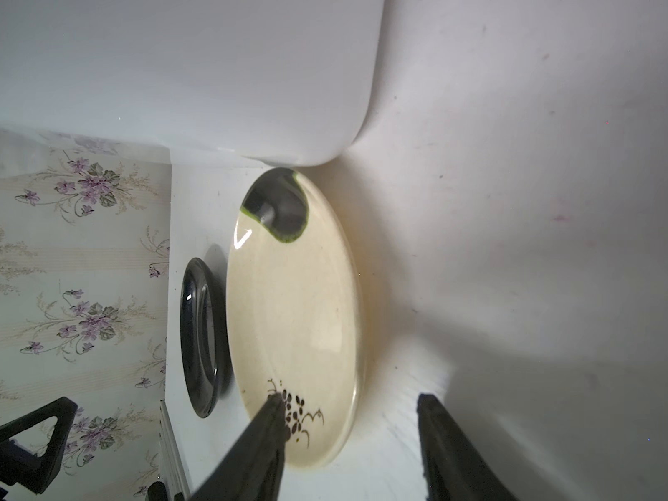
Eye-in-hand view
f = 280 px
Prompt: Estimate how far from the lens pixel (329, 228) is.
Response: Looks like 0.128 metres.

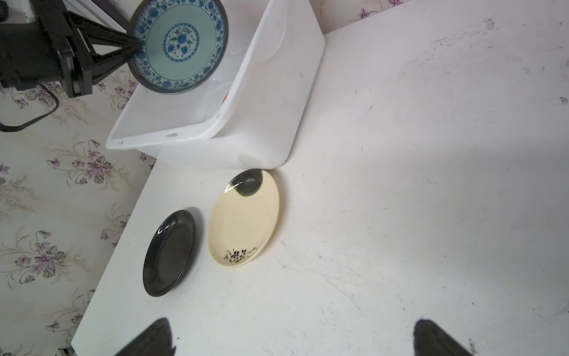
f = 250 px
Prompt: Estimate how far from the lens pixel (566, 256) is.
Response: Looks like 0.180 metres.

